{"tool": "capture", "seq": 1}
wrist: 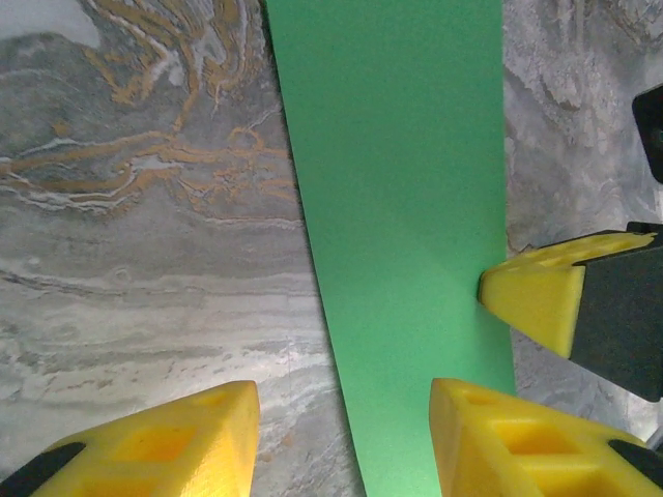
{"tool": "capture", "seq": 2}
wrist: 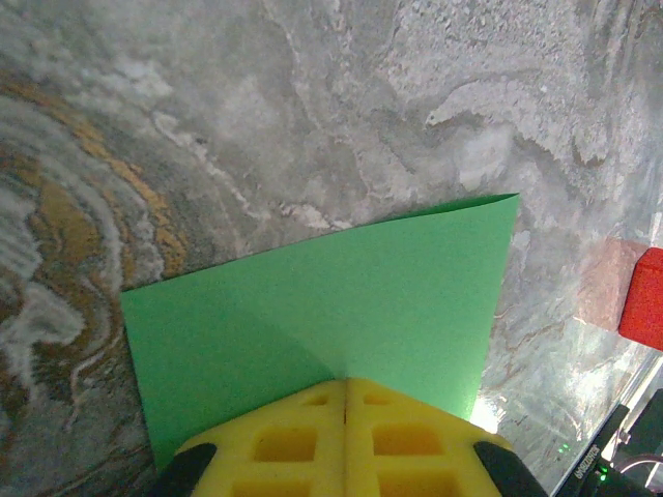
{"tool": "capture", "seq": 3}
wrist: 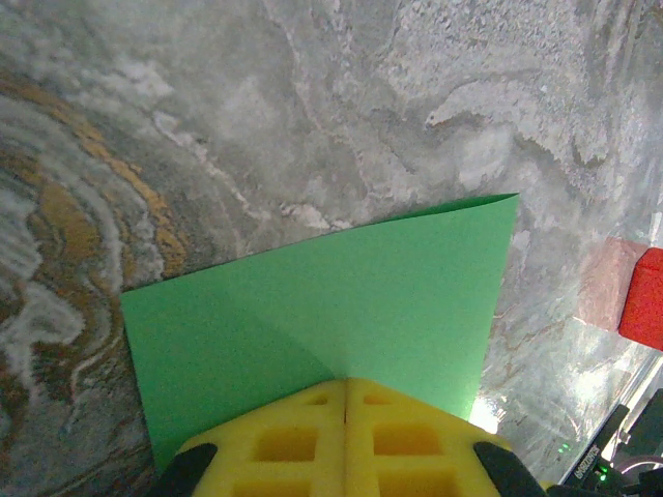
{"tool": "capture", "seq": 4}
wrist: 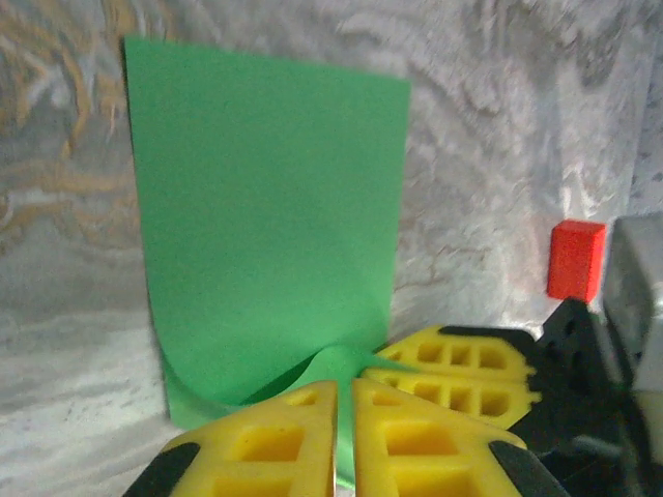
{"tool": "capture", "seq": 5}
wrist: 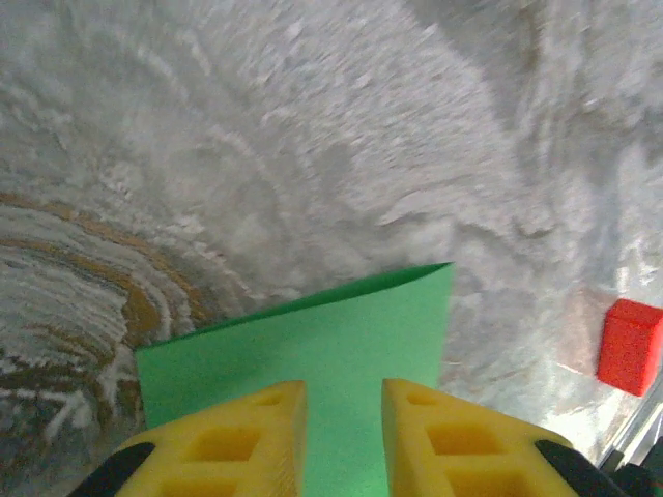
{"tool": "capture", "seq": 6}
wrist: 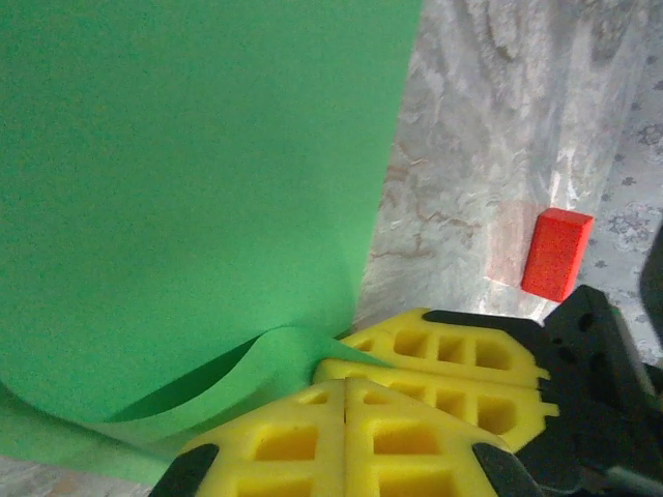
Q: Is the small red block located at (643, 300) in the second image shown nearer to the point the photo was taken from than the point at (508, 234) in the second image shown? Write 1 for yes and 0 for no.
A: 0
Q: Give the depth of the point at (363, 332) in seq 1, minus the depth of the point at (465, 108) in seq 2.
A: 48 mm.
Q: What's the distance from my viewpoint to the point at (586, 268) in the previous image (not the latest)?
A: 242 mm.
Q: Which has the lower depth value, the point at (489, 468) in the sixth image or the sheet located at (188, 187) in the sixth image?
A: The point at (489, 468) in the sixth image.
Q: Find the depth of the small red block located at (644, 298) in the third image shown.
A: 265 mm.
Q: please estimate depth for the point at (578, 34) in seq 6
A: 231 mm.
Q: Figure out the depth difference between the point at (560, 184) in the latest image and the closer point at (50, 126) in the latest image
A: 244 mm.
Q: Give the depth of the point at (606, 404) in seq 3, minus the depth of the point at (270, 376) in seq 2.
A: 278 mm.
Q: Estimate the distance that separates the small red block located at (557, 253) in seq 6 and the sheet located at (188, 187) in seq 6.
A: 272 mm.
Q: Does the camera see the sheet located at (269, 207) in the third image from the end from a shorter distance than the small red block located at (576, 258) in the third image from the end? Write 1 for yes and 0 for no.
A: 1
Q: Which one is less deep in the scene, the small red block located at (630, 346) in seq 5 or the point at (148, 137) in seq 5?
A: The point at (148, 137) in seq 5.
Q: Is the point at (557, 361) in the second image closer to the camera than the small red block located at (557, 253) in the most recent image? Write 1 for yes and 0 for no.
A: 1
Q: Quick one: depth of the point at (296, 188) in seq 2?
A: 68 mm.
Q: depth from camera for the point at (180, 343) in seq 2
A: 62 mm.
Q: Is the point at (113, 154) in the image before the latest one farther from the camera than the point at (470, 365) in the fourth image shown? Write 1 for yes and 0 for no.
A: 0
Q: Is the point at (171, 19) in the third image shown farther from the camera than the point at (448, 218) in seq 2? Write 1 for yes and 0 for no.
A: 0
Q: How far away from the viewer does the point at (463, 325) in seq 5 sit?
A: 165 mm.
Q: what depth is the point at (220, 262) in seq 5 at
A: 91 mm.
